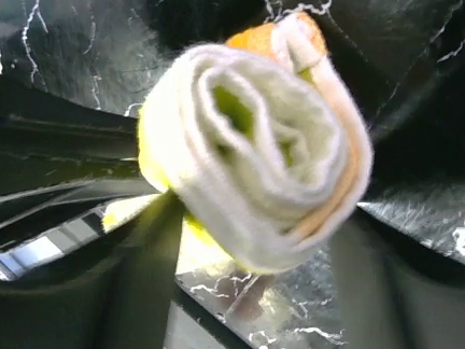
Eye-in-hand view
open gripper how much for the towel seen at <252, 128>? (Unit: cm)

5.5 centimeters.

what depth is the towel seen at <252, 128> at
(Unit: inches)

3.8 inches.

